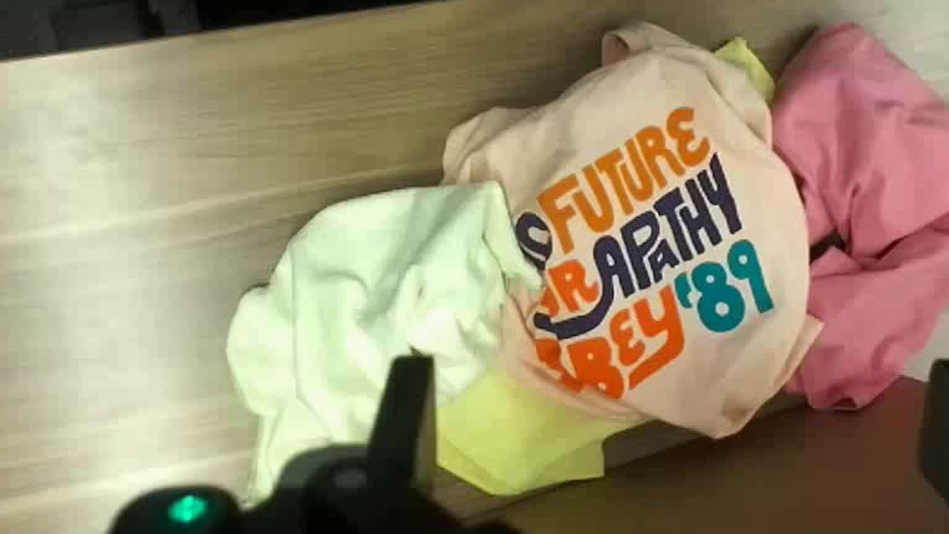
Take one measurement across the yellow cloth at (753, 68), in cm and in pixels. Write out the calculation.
Actual size ≈ 4.9 cm
Opposite edges: (726, 44), (774, 86)
Size in the image = √((774 - 726)² + (86 - 44)²) = 64 px
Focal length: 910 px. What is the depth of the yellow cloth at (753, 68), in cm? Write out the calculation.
Distance from the camera = focal length × actual size / size in the image = 910 × 4.9 / 64 = 69.7 cm
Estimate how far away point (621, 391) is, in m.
0.621
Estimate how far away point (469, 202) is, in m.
0.565
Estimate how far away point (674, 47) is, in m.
0.604
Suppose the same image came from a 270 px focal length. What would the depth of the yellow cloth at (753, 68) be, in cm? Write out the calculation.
Distance from the camera = focal length × actual size / size in the image = 270 × 4.9 / 64 = 20.7 cm
